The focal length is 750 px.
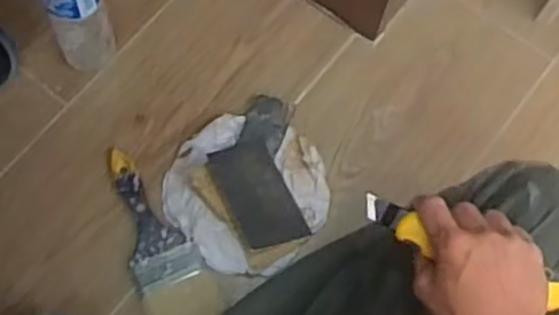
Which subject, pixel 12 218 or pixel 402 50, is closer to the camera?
pixel 12 218

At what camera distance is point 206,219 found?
79.0cm

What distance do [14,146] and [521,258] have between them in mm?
541

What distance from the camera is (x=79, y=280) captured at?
762 millimetres

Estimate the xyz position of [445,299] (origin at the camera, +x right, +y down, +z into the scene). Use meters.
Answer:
(0.124, 0.107, 0.570)

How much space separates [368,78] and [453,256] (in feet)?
1.197

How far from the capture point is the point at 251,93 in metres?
0.877

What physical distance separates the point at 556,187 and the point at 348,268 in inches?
7.38

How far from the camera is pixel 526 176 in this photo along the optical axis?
2.127ft

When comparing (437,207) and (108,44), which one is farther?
(108,44)

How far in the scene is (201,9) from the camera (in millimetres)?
913

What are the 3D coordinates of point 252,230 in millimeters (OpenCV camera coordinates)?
(-28, 76, 775)

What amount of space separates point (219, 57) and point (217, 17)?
0.055 m

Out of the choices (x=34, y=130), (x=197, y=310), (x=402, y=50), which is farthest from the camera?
(x=402, y=50)

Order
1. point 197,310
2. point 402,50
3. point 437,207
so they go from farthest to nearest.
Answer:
point 402,50
point 197,310
point 437,207

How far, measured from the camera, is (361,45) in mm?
906

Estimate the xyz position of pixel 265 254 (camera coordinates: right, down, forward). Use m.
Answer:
(-0.015, 0.102, 0.782)

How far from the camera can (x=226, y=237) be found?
2.578ft

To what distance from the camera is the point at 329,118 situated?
86.1 cm

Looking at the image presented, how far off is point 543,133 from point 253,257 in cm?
36.5

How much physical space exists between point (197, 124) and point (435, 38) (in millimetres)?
305

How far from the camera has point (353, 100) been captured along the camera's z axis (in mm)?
875

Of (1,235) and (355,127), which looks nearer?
(1,235)
